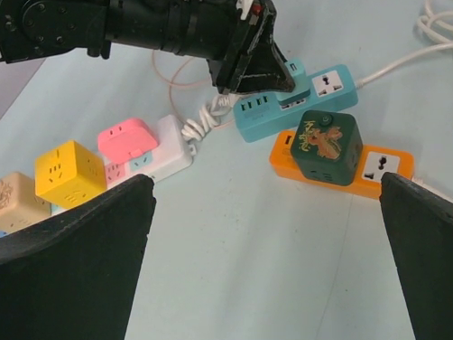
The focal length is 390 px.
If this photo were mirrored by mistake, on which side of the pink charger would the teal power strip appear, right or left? left
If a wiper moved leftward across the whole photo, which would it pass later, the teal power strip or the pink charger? the pink charger
